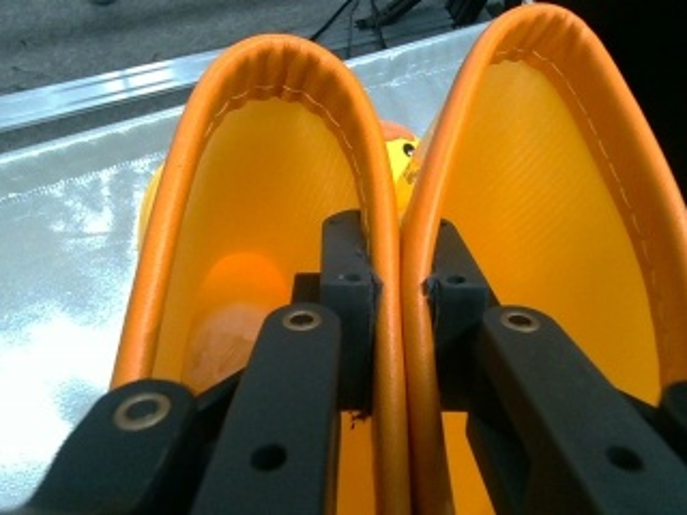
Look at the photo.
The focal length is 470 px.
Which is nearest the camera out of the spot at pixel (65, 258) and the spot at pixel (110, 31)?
The spot at pixel (65, 258).

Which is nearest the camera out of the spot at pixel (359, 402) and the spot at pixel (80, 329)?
The spot at pixel (359, 402).

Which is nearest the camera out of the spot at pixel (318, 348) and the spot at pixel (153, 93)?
The spot at pixel (318, 348).

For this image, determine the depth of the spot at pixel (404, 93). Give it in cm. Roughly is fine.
32 cm.

